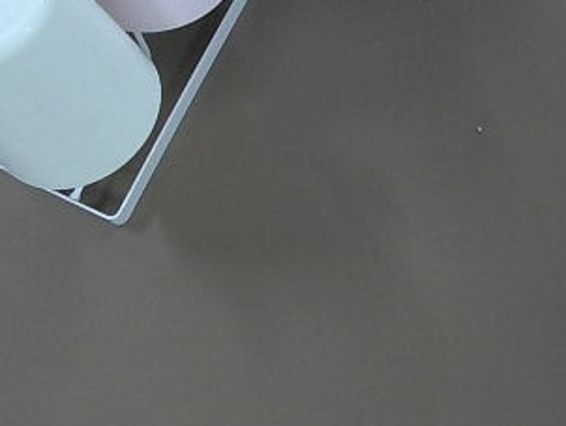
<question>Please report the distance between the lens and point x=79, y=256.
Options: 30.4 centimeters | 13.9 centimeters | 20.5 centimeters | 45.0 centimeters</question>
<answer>45.0 centimeters</answer>
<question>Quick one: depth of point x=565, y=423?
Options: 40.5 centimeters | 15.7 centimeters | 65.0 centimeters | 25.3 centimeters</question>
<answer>40.5 centimeters</answer>
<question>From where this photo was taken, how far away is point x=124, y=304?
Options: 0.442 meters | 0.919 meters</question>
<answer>0.442 meters</answer>
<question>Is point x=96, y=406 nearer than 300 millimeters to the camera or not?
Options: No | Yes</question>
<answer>No</answer>
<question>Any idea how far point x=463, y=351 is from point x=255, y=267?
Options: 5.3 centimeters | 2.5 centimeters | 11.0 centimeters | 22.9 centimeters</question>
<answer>11.0 centimeters</answer>
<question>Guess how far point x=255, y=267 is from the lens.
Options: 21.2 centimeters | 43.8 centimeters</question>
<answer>43.8 centimeters</answer>
